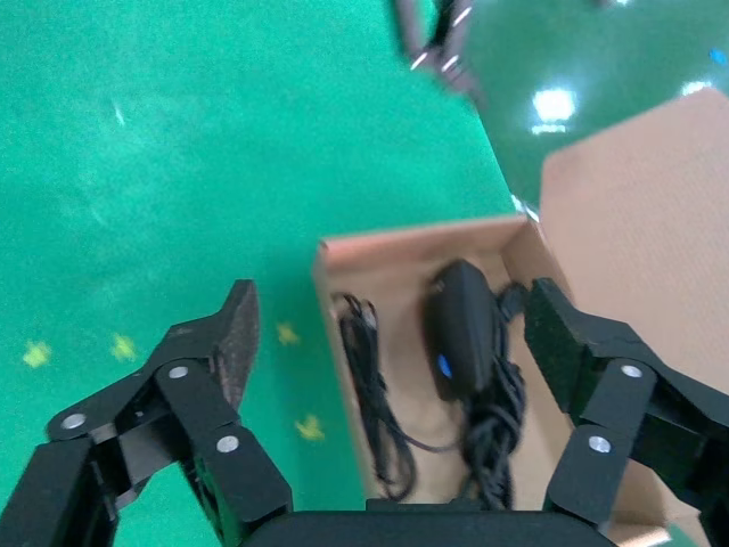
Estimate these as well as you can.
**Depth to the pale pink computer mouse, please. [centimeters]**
I can't spot any pale pink computer mouse.

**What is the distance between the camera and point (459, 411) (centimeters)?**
About 35.8 cm from the camera.

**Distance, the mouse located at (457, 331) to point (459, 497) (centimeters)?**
~11.2 cm

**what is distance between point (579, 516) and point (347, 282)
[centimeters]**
roughly 30.9 cm

